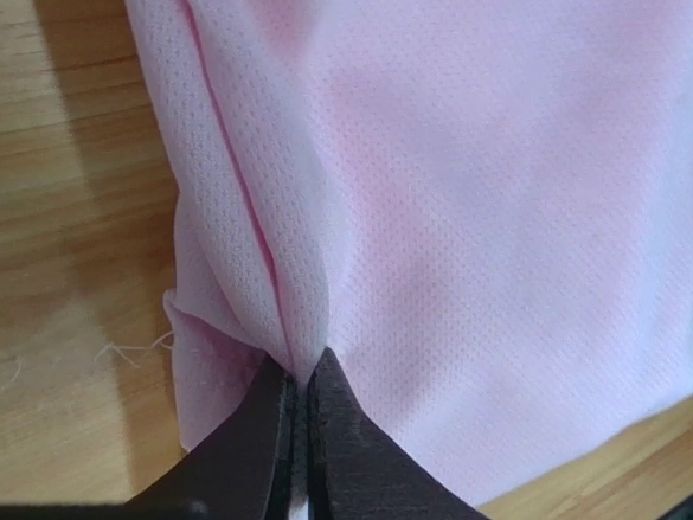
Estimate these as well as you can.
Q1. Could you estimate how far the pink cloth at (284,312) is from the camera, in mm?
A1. 131 mm

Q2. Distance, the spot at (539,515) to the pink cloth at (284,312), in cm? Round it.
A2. 23 cm

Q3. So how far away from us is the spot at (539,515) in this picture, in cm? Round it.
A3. 32 cm

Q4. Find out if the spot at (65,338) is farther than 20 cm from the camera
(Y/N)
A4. N

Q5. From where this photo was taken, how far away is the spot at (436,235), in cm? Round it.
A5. 16 cm

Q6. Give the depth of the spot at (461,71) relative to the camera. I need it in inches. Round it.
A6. 6 in

